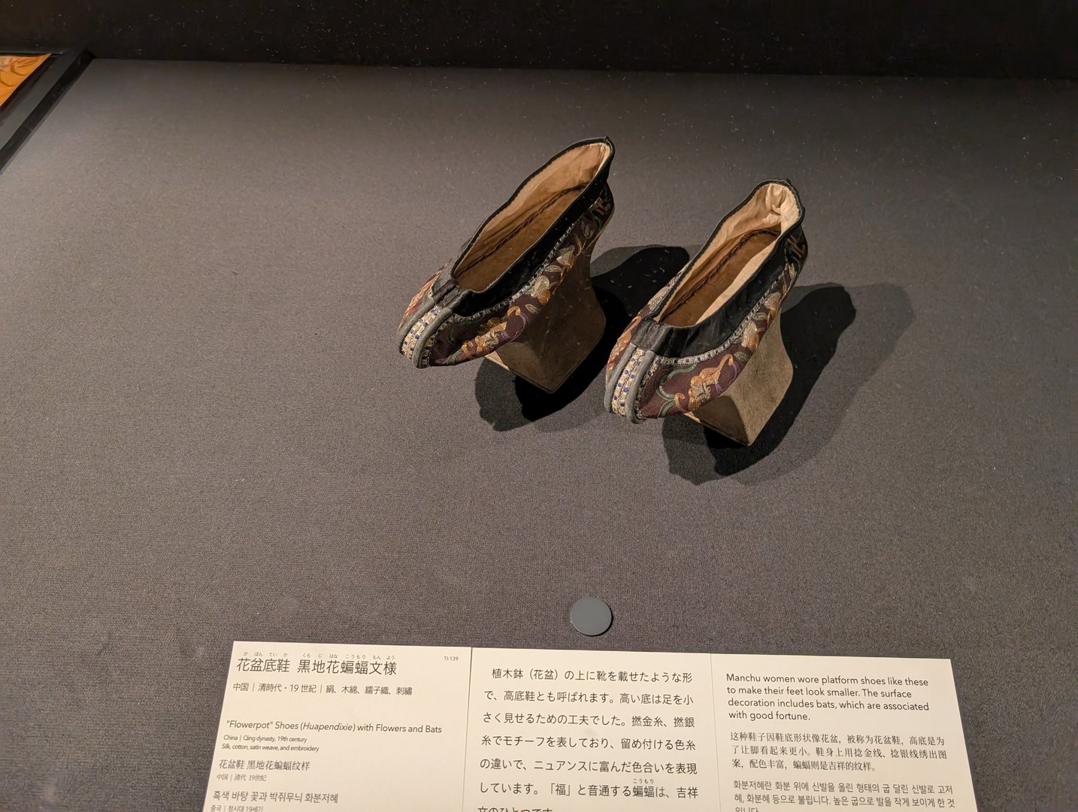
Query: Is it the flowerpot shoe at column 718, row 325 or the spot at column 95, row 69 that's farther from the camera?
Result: the spot at column 95, row 69
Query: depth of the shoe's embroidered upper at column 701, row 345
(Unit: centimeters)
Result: approximately 70.2 centimetres
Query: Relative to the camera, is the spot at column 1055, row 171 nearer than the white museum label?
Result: no
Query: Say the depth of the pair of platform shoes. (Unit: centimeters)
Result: approximately 81.1 centimetres
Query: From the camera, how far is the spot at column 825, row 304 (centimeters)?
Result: approximately 85.7 centimetres
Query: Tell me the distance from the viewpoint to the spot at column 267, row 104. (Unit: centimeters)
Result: approximately 105.5 centimetres
